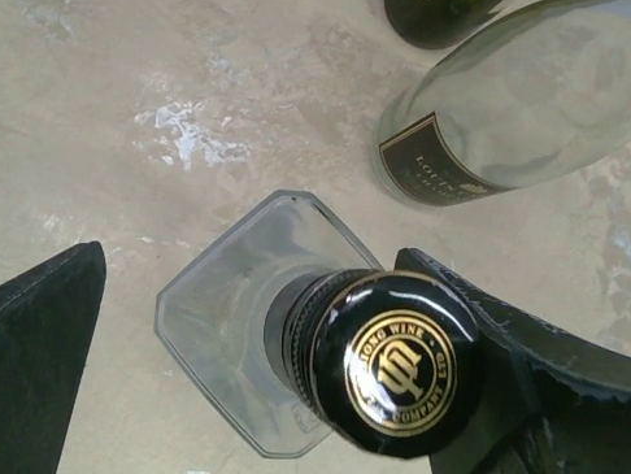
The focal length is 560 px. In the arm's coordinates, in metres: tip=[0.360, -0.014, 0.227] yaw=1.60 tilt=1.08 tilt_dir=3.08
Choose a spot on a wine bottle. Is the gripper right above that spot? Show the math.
Wine bottle: pixel (573, 72)
Spot straight below the gripper: (243, 259)
Error right in the picture ≈ 0.128 m
Error up in the picture ≈ 0.075 m
Picture right, in the arm's axes = (cos(yaw), sin(yaw)) = (cos(1.60), sin(1.60)) = (-0.029, 1.000)
Picture up, in the arm's axes = (-sin(yaw), cos(yaw)) = (-1.000, -0.029)
Move = error right · picture right + error up · picture up = 0.128 · (-0.029, 1.000) + 0.075 · (-1.000, -0.029) = (-0.079, 0.126) m
New position = tip + move = (0.360, -0.014) + (-0.079, 0.126) = (0.281, 0.112) m
Length of the move = √((-0.079)² + 0.126²) = 0.149 m
Lined up (within 0.02 m)? 0.149 ≥ 0.02, so no
